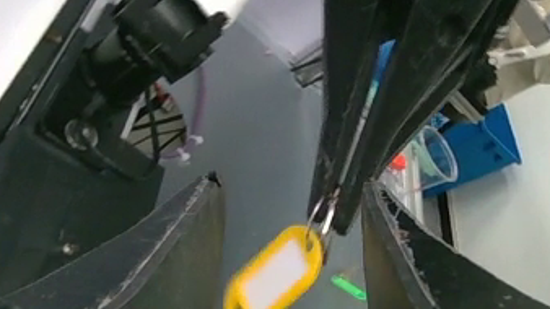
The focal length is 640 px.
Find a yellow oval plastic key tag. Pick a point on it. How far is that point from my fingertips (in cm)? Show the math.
Where the fingertips would meet: pixel (289, 191), depth ~ 14.9 cm
Yellow oval plastic key tag: pixel (283, 272), depth ~ 21.2 cm
Forward = object depth - fingertip depth = 21.2 - 14.9 = 6.3 cm
Right of the fingertips ~ -0.4 cm
Down from the fingertips ~ 3.4 cm
Total distance = sqrt(forward**2 + right**2 + down**2) = sqrt(6.3**2 + (-0.4)**2 + 3.4**2) = 7.2 cm
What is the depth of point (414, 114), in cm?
21.8
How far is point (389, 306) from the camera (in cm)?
9.1
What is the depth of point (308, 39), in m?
0.93
